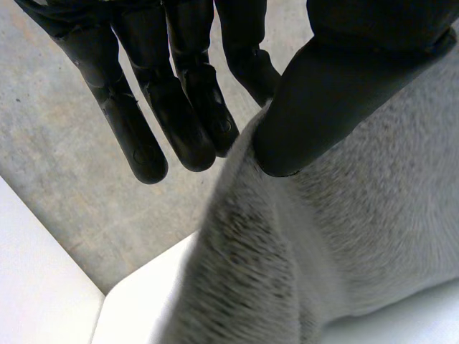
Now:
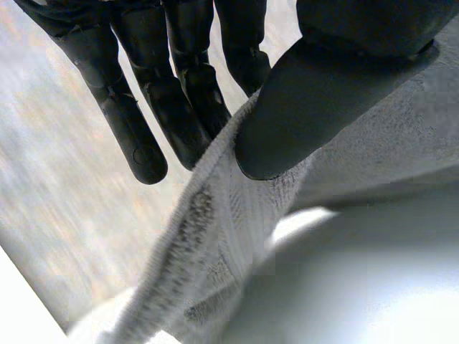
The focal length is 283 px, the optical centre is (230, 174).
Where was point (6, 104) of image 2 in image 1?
[33, 104]
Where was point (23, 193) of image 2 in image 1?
[56, 181]
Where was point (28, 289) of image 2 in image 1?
[70, 260]
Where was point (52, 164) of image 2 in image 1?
[78, 155]
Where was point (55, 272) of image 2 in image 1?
[90, 246]
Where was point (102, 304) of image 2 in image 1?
[130, 270]
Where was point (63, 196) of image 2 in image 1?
[90, 181]
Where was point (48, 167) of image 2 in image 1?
[75, 157]
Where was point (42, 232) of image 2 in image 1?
[76, 213]
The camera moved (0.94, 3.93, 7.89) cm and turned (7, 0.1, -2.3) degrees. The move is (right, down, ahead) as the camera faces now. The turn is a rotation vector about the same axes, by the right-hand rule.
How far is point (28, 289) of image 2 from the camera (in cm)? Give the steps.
Match in image 1: (70, 260)
Lens distortion: small
With the camera's turn undone = (70, 260) rotated by (-7, -0.1, 2.3) degrees = (58, 293)
Disparity in x = 58 - 28 = 30 px
Pixels from centre = 58 - 230 = -172 px
Depth = (focal length * move right - pixels from centre * move ahead) / disparity = (283 * 0.94 - (-172) * 7.89) / 30 = (266.02 - (-1357.08)) / 30 = 1623.1 / 30 = 54.1 cm
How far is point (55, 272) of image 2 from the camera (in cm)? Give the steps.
Match in image 1: (90, 246)
Lens distortion: small
With the camera's turn undone = (90, 246) rotated by (-7, -0.1, 2.3) degrees = (80, 278)
Disparity in x = 80 - 55 = 25 px
Pixels from centre = 80 - 230 = -150 px
Depth = (focal length * move right - pixels from centre * move ahead) / disparity = (283 * 0.94 - (-150) * 7.89) / 25 = (266.02 - (-1183.5)) / 25 = 1449.52 / 25 = 58.0 cm
